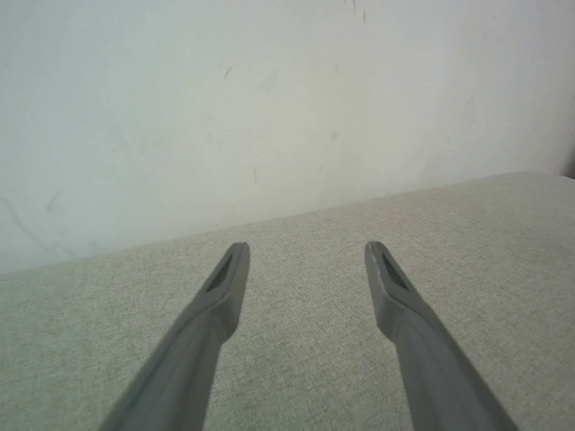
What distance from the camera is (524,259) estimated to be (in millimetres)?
226

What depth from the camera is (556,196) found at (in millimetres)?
370

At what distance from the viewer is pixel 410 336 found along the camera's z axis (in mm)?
66

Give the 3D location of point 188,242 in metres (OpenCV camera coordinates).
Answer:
(-0.087, 0.024, 0.271)

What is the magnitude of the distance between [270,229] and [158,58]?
0.680ft

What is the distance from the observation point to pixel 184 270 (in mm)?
229

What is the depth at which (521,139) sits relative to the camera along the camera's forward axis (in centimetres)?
64.7

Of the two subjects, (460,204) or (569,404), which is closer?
(569,404)

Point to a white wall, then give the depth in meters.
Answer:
(236, 107), 0.358 meters

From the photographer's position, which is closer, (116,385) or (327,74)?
(116,385)

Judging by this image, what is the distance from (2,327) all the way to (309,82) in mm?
364

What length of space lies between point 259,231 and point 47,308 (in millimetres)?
156

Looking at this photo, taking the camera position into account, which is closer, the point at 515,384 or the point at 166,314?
the point at 515,384

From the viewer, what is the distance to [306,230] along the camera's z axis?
28.0 centimetres

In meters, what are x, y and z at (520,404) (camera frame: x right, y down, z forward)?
(0.109, 0.090, 0.127)

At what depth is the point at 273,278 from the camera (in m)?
0.21

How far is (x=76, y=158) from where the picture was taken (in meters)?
0.32

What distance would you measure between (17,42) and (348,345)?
358 mm
